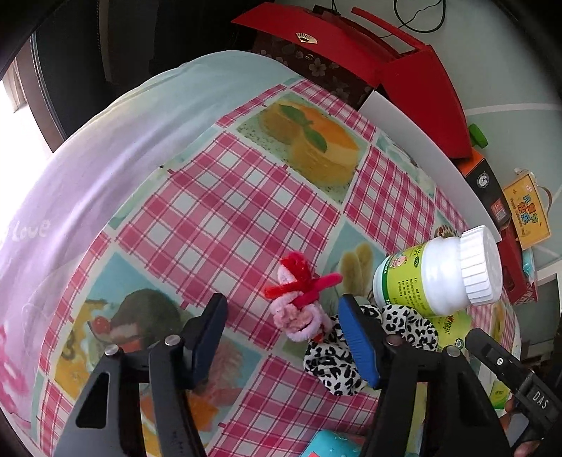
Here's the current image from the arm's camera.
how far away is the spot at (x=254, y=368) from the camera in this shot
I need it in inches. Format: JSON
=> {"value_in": 4.5}
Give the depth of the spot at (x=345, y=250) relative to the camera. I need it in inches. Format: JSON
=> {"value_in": 6.7}
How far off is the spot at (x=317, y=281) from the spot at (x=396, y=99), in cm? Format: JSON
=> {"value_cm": 32.6}
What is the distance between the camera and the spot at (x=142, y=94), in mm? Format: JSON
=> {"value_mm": 161}
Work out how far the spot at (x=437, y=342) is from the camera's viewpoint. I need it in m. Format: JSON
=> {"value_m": 0.102}
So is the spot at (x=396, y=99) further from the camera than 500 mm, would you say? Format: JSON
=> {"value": false}
